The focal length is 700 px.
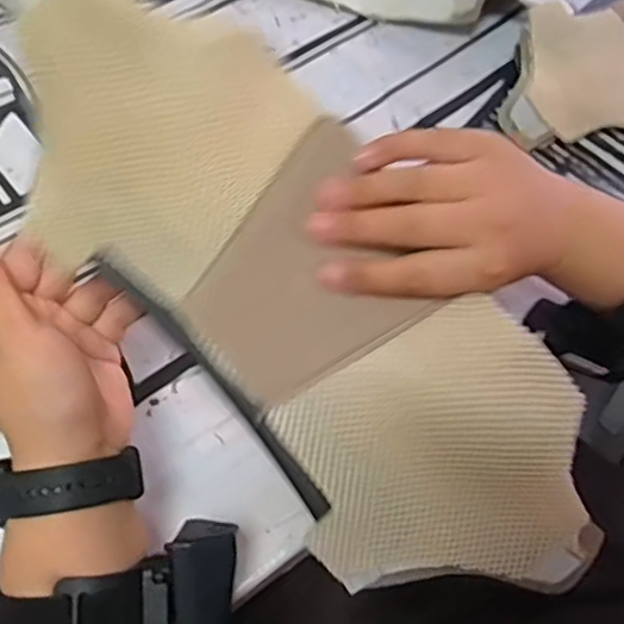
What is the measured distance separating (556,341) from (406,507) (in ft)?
0.496

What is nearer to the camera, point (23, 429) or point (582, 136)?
point (23, 429)

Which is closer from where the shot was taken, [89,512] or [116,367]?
[89,512]

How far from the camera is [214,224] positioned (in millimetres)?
330

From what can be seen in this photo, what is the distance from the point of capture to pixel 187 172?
326 millimetres

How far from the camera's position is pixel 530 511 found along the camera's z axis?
13.66 inches

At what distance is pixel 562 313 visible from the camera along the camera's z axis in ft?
1.388

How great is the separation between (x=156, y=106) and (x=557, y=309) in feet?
0.857

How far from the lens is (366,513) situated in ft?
1.108

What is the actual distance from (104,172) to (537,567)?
0.929 ft

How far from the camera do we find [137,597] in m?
0.321

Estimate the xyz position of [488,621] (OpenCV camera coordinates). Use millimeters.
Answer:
(118, 205, 471)

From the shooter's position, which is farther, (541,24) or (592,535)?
(541,24)

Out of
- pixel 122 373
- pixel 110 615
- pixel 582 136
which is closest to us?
pixel 110 615

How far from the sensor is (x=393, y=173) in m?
0.331

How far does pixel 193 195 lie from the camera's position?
328 millimetres

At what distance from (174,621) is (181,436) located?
122 millimetres

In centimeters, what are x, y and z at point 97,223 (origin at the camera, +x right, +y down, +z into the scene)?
(-10.0, -4.1, 32.6)

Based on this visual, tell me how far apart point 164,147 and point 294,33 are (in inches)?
15.34

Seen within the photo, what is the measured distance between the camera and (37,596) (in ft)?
1.004

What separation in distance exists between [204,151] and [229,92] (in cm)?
3.0

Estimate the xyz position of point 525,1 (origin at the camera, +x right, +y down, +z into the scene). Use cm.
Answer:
(19.4, -28.2, 62.4)

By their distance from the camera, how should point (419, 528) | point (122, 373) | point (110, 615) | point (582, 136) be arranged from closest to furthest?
point (110, 615)
point (419, 528)
point (122, 373)
point (582, 136)
